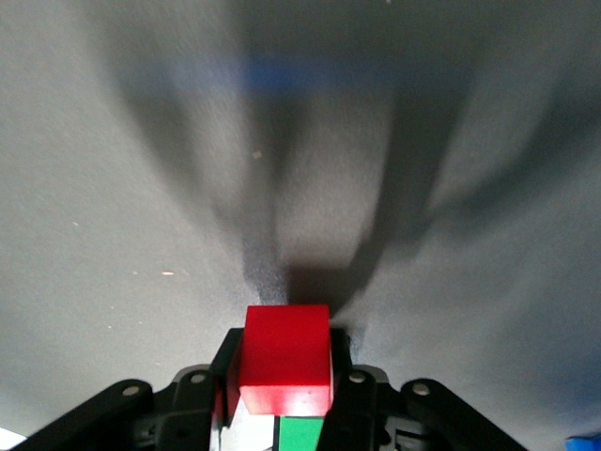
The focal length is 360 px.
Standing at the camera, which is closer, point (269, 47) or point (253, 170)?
point (269, 47)

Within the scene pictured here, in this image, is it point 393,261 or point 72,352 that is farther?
point 72,352

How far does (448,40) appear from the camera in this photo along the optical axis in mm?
80

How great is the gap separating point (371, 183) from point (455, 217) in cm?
3.3

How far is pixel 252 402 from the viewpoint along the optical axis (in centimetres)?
13.8

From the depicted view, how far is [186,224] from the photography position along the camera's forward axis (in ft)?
0.43

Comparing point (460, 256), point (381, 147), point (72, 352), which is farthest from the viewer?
point (72, 352)

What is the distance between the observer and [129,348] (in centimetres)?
21.6

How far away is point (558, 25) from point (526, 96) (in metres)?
0.02

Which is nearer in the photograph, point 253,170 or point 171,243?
point 253,170

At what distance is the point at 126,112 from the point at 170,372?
20.1 centimetres

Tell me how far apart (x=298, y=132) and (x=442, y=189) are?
0.159 ft

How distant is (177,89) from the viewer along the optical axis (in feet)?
0.30

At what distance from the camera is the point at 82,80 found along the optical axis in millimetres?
90

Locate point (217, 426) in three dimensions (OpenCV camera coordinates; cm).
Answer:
(-2.7, 6.2, 11.2)

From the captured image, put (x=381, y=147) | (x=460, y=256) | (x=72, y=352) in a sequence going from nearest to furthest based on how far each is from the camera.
(x=381, y=147), (x=460, y=256), (x=72, y=352)

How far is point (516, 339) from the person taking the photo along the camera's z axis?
182 millimetres

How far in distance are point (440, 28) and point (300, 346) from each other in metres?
0.11

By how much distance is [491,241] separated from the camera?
0.13m

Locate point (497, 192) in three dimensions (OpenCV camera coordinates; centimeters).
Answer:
(6.0, -1.1, 11.2)

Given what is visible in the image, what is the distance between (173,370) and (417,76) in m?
0.23

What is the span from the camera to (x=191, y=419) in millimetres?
90

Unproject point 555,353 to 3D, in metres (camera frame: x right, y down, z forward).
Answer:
(0.134, 0.068, 0.192)
